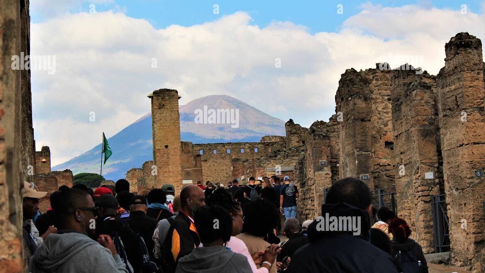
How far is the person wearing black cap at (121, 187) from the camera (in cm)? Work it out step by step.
Opposite edges: (121, 178), (121, 193)
Actual size ~ 19.9 cm
Size in the image = 193 - 178 = 15 px
Focal length ~ 690 px
Depth = focal length * actual size / size in the image = 690 * 19.9 / 15 = 915.4 cm
